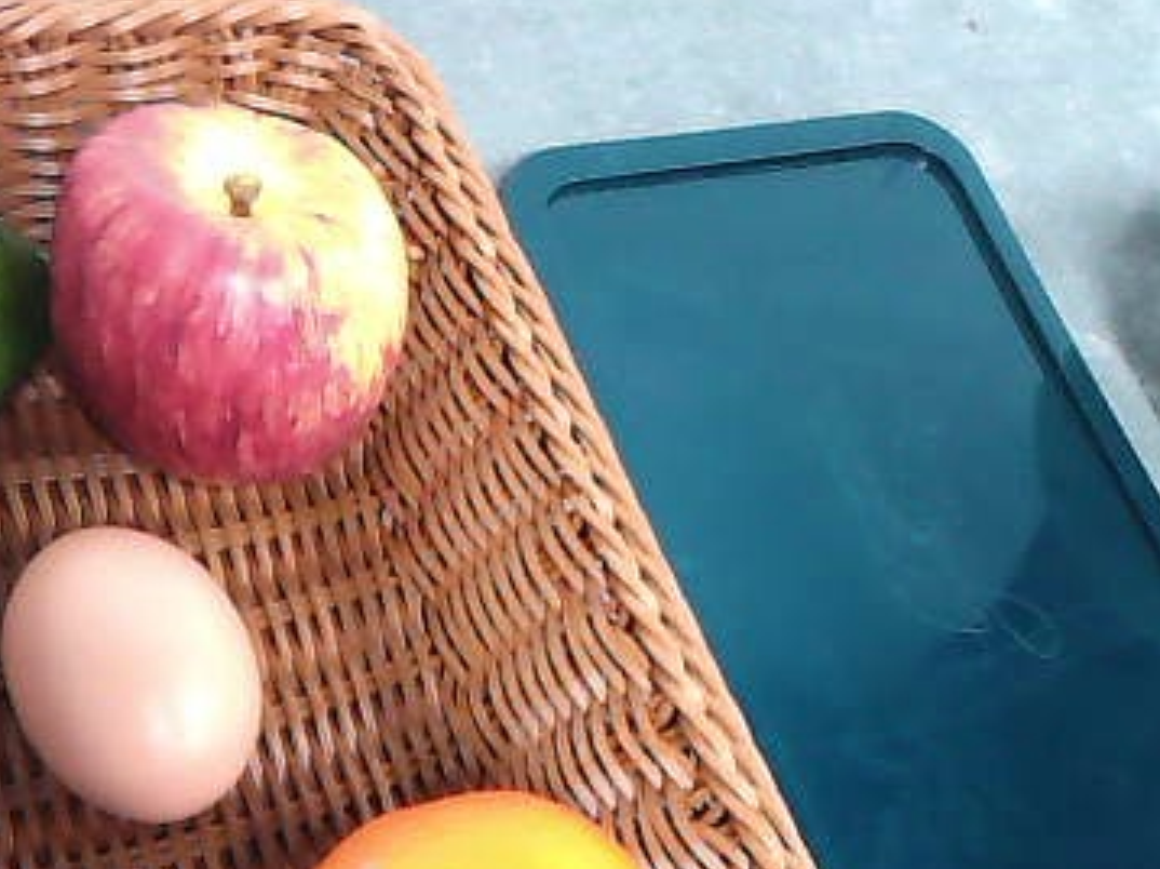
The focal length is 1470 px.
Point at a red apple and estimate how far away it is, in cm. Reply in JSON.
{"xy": [231, 248], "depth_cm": 28.1}
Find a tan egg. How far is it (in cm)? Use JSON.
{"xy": [127, 653], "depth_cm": 27.2}
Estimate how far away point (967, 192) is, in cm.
46.9
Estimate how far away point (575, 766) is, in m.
0.311
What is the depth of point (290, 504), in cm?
34.1
